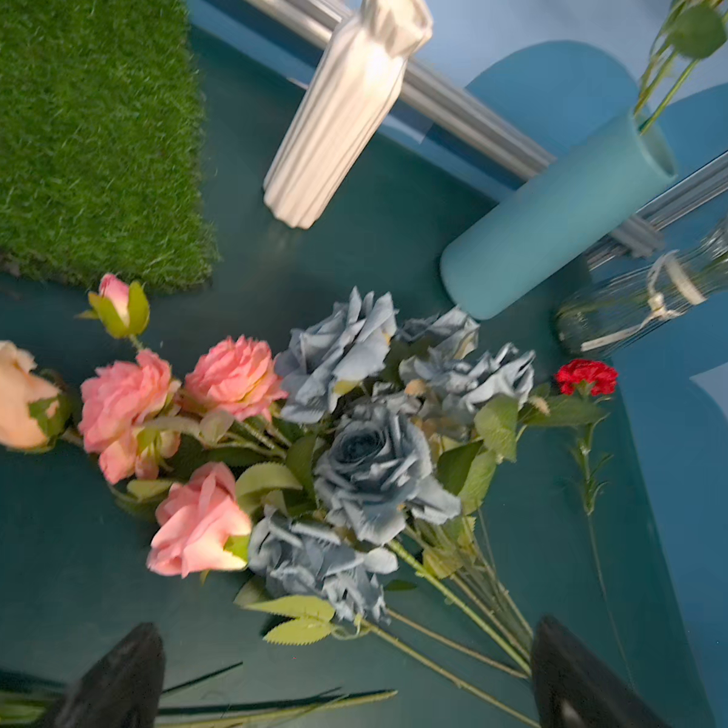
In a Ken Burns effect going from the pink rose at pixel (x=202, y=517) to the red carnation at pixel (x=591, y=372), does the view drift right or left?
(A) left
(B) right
B

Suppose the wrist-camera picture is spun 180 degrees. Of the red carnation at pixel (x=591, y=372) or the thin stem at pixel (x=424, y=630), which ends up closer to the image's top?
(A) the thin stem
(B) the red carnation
A

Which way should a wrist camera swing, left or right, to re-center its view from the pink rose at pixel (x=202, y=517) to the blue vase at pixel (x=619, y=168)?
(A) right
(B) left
A

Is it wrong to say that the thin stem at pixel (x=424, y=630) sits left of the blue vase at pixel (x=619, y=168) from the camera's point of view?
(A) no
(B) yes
A

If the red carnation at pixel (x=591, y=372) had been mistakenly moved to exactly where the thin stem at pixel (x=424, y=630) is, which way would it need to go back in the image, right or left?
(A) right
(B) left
A

